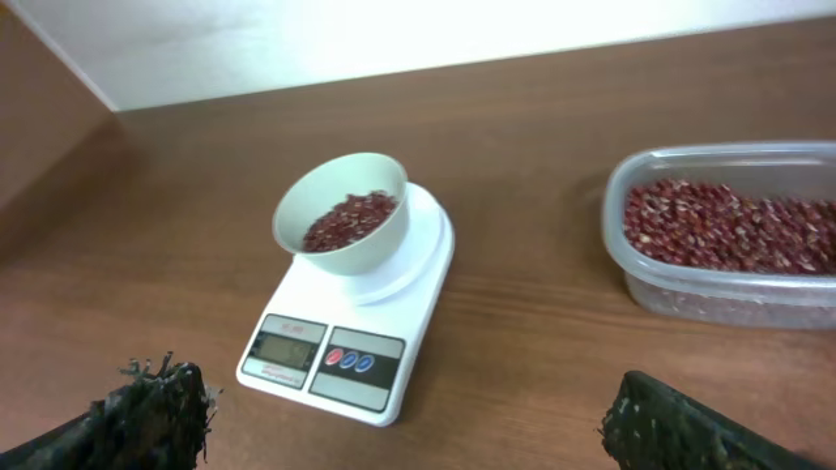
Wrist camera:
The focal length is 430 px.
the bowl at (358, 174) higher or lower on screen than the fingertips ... higher
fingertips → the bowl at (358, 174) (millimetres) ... 327
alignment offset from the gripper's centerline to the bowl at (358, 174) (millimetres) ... left 55, down 45
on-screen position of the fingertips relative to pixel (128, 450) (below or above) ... above
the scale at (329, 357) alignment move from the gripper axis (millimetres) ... left 69, down 158
